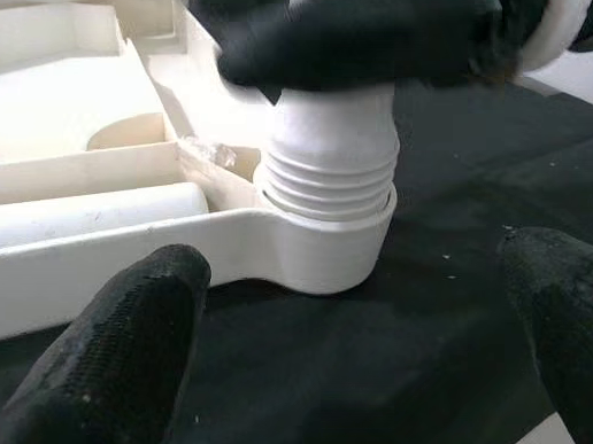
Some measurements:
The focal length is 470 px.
Q1. For this image, determine the depth of the point at [437, 411]. Use cm. Tell me briefly.
A1. 18.5 cm from the camera.

Q2. For this image, determine the depth of the point at [94, 359]. Use cm. Tell me briefly.
A2. 6.5 cm from the camera.

Q3. For this image, determine the depth of the point at [67, 248]. Use cm. Tell me briefly.
A3. 16.0 cm from the camera.

Q4. For this image, determine the depth of the point at [403, 305]. Use cm. Tell me briefly.
A4. 20.8 cm from the camera.

Q5. For this image, determine the depth of the point at [198, 155]. Use cm. Tell me briefly.
A5. 21.0 cm from the camera.

Q6. For this image, determine the depth of the point at [168, 88]. Use cm. Tell me briefly.
A6. 34.3 cm from the camera.

Q7. Give me the depth of the point at [128, 235]. Use cm. Tell me briefly.
A7. 16.1 cm or so.

Q8. I'd like to know the distance between the point at [128, 235] and the point at [94, 359]. Use cm. Tell me briefly.
A8. Looks like 10.1 cm.

